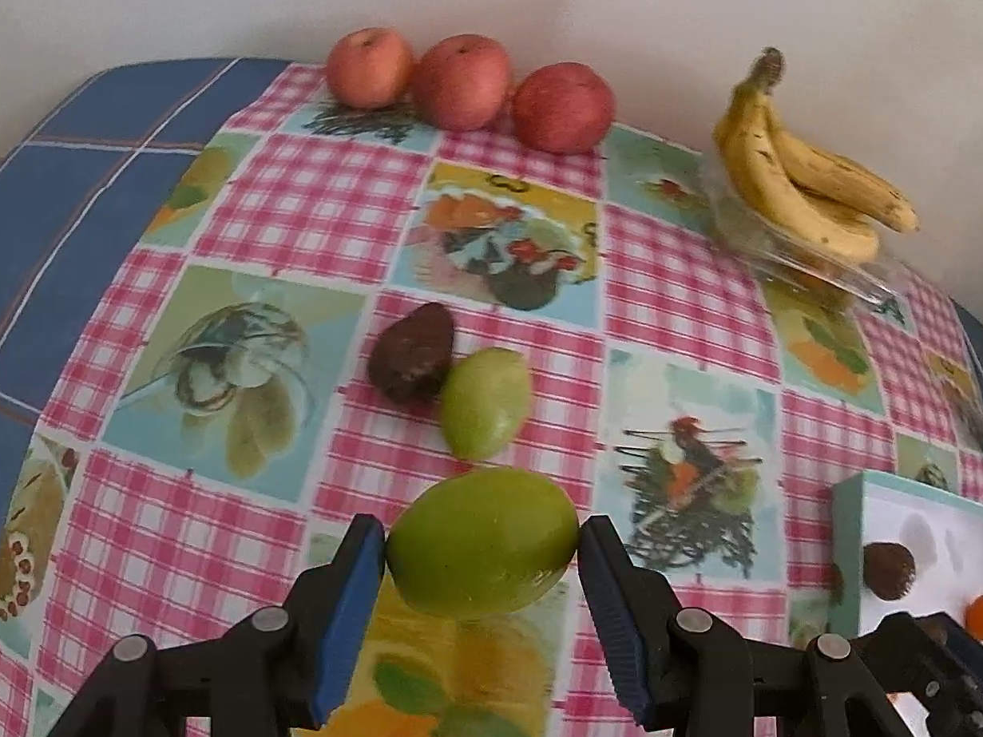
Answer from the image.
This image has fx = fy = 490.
> Relative to the large green fruit at <487, 541>, does the dark brown fruit at <411, 358> belong to the background or the foreground of the shot?
the background
> In a camera coordinate system whose z axis points into the scene, would the large green fruit at <487, 541> sit at a higher z than the dark brown fruit at <411, 358>?
no
> If the screen darkens row by row starting at the top, which of the large green fruit at <487, 541> or the smaller green fruit at <487, 398> goes dark first?
the smaller green fruit
